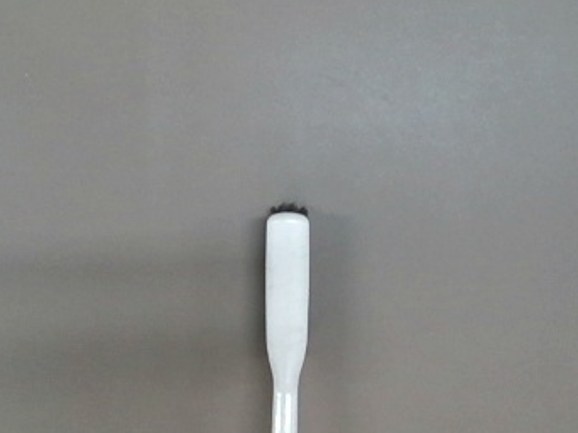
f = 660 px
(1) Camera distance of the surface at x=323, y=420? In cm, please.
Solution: About 65.1 cm.
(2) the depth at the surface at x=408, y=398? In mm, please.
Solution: It's about 648 mm away.
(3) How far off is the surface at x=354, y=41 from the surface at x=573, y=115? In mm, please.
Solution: I'd say 218 mm.
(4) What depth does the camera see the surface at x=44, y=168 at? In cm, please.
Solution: It's about 62.9 cm away.
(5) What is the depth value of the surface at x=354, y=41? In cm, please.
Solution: 61.2 cm from the camera.
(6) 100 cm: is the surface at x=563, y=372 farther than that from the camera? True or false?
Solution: False.
